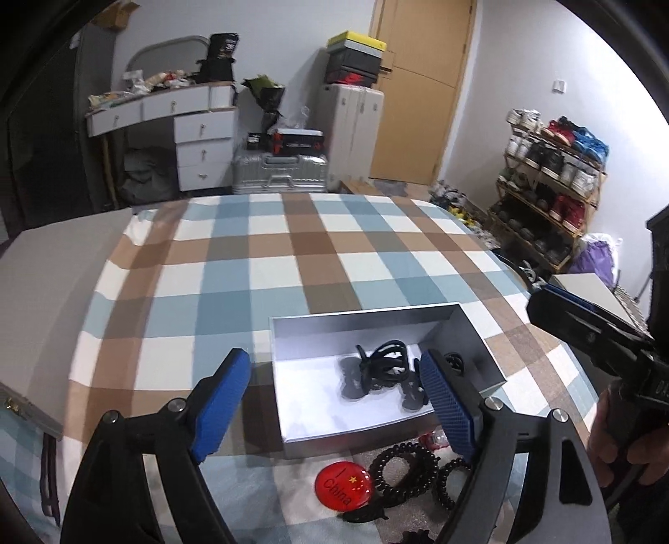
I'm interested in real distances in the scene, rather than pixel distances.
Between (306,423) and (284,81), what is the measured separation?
6.216ft

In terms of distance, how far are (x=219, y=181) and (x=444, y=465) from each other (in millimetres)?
1550

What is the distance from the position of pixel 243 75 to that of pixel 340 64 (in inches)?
25.98

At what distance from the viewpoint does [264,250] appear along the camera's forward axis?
356mm

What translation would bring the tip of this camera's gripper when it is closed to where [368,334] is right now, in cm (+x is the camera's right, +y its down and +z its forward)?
(3.1, 1.0, 10.2)

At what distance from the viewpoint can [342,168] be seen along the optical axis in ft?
4.562

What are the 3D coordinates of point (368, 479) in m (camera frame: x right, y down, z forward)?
(0.025, 0.146, 0.154)

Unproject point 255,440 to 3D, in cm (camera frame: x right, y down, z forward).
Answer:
(-6.3, 12.3, 17.1)

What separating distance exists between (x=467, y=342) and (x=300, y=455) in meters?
0.179

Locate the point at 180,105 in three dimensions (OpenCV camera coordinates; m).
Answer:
(-0.789, -0.923, 0.896)

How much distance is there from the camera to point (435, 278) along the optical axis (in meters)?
0.367

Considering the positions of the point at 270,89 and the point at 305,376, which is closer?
the point at 305,376

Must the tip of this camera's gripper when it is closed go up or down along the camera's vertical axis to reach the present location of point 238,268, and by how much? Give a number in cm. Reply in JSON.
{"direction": "up", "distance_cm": 5.7}

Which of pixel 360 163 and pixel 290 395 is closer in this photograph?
pixel 290 395

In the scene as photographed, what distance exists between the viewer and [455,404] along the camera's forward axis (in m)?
0.075

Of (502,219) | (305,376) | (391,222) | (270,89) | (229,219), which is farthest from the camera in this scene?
(502,219)

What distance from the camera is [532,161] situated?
3.148ft

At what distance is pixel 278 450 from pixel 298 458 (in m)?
0.018

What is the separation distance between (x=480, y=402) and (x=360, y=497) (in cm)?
14.0

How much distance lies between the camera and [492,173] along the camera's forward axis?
1.580 meters

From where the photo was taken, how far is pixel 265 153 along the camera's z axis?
3.642 feet

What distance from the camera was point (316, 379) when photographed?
222mm

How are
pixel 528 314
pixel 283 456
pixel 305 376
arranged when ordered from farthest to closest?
pixel 305 376, pixel 283 456, pixel 528 314

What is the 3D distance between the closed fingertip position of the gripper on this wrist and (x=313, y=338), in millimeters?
89

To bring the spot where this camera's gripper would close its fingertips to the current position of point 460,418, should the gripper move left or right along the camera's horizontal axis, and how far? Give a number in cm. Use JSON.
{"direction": "right", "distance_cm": 4.2}

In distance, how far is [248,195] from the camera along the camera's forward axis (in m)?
0.488

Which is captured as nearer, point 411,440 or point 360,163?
point 411,440
